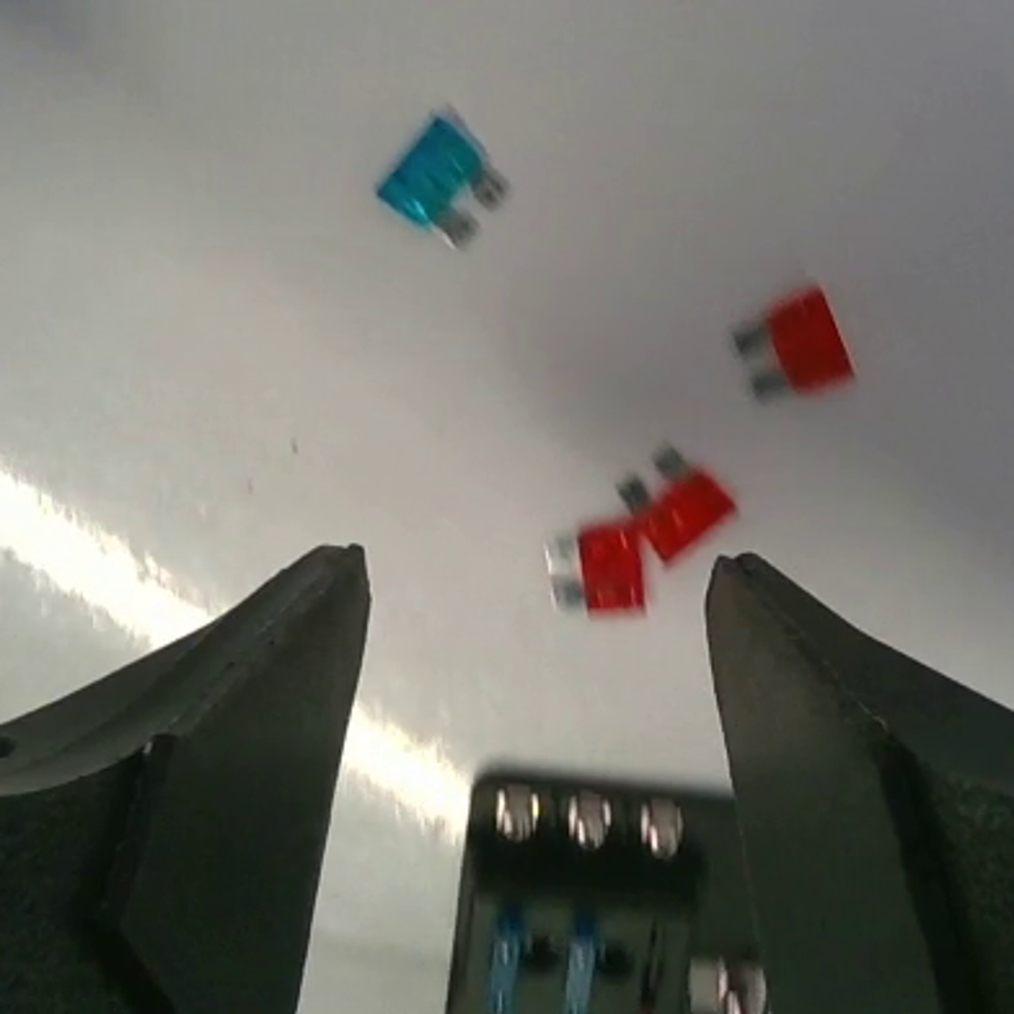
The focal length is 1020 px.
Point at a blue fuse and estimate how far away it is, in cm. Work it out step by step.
Position in the image: (448, 164)
Edge pixels: (416, 224), (478, 145)
Apparent size = √((478 - 416)² + (224 - 145)²) = 100 px
Real size ≈ 1.9 cm
Distance = focal length × real size / apparent size = 1020 × 1.9 / 100 = 19.4 cm
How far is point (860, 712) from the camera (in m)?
0.09
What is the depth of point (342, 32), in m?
0.19
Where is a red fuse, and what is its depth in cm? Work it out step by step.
Position in the image: (792, 350)
Edge pixels: (749, 367), (840, 328)
Apparent size = √((840 - 749)² + (367 - 328)²) = 99 px
Real size ≈ 1.9 cm
Distance = focal length × real size / apparent size = 1020 × 1.9 / 99 = 19.6 cm
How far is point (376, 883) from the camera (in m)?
0.22
